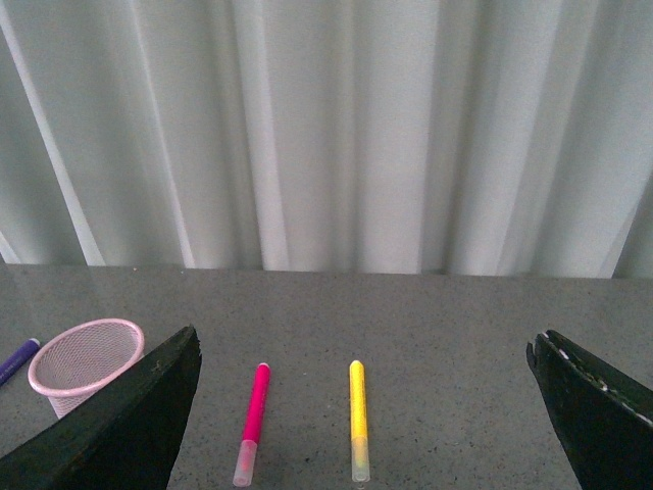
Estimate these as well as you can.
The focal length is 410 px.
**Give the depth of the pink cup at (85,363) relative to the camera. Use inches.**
15.0 in

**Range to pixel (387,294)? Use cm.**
59.0 cm

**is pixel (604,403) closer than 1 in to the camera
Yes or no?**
No

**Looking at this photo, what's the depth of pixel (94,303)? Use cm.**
58.1 cm

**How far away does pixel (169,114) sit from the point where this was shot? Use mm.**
526 mm

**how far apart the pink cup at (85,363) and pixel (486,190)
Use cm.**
53.6 cm

